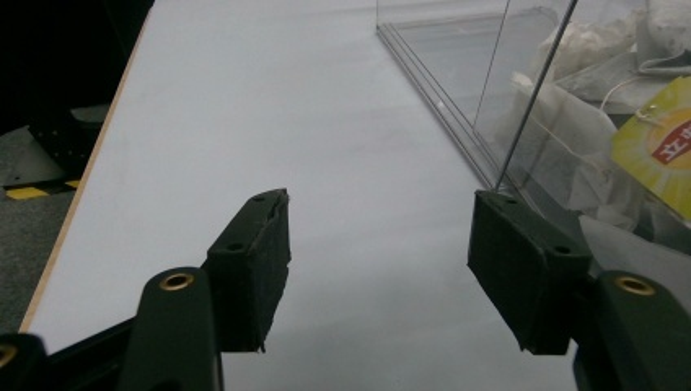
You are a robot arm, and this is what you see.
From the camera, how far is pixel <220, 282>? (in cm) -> 6.8
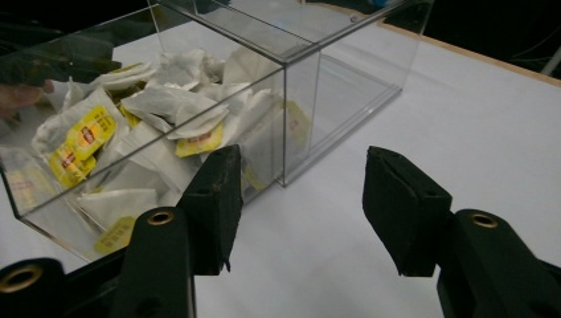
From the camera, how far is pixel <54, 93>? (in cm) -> 21.9
